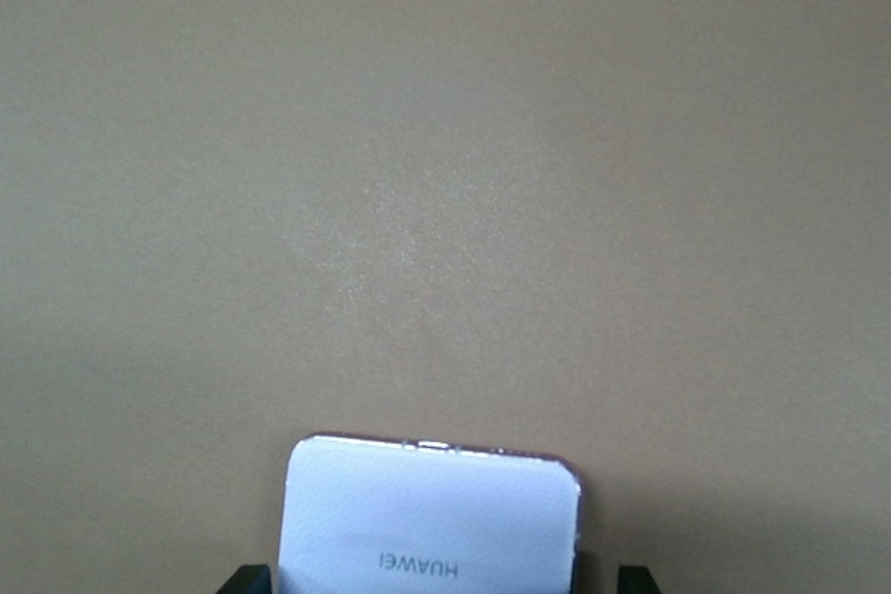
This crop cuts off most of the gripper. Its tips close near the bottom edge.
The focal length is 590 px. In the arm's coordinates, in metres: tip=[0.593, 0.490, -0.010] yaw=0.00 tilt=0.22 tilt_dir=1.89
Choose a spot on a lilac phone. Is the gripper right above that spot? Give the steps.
Lilac phone: pixel (424, 585)
Going straight down, the gripper lands at: (450, 581)
Gap right in the image ≈ -0.004 m
Gap up in the image ≈ 0.004 m
Image right, in the arm's axes = (cos(yaw), sin(yaw)) = (cos(0.00), sin(0.00)) = (1.000, 0.000)
Image up, in the arm's axes = (-sin(yaw), cos(yaw)) = (0.000, 1.000)
Move = gap right × image right + gap up × image up = -0.004 × (1.000, 0.000) + 0.004 × (0.000, 1.000) = (-0.004, 0.004) m
Goal = tip + move = (0.593, 0.490) + (-0.004, 0.004) = (0.589, 0.494) m
Length of the move = √((-0.004)² + 0.004²) = 0.006 m
Lined up (within 0.02 m)? 0.006 < 0.02, so yes
